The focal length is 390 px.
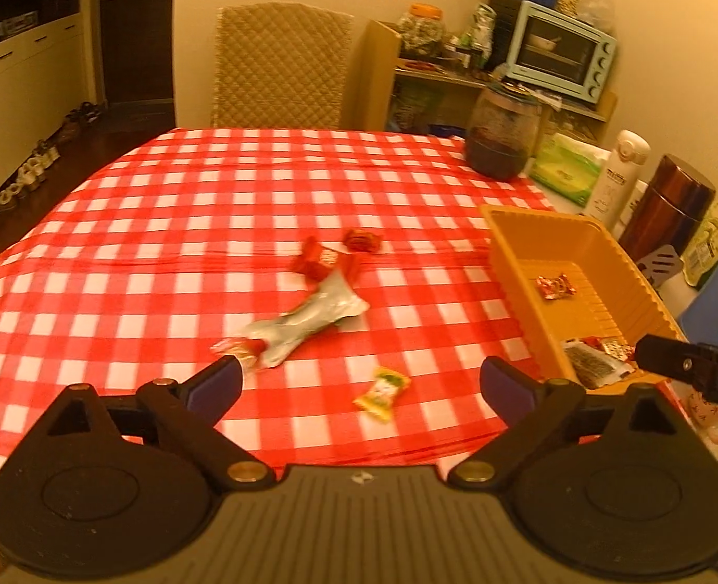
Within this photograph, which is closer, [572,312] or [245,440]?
[245,440]

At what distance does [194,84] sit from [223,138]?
0.885 m

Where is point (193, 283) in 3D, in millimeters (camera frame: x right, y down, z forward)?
(-172, -7, 381)

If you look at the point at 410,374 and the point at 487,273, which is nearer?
the point at 410,374

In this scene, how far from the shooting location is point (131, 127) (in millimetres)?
2227

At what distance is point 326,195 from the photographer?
52.9 cm

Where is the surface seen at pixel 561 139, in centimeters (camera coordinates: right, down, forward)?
(39.5, -29.0, 64.0)

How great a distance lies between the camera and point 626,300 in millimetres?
416

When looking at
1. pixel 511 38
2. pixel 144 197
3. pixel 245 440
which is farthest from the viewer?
pixel 511 38

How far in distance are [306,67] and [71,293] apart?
1.038 m

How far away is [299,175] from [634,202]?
60.2cm

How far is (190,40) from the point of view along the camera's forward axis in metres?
1.103

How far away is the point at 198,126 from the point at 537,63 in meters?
1.303

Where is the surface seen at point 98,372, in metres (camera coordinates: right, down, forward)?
(-0.235, 0.077, 0.289)

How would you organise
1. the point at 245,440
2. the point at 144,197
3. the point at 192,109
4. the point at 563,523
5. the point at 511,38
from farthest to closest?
1. the point at 192,109
2. the point at 511,38
3. the point at 144,197
4. the point at 245,440
5. the point at 563,523

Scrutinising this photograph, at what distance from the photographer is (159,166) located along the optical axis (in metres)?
0.527

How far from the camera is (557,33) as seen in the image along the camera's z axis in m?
1.001

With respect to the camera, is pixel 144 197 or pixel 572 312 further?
pixel 144 197

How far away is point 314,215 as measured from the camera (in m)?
0.495

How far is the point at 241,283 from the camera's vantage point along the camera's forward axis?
392mm

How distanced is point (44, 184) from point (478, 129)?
2.329 meters

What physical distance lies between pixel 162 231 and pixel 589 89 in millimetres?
1485

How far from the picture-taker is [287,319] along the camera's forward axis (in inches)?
13.44
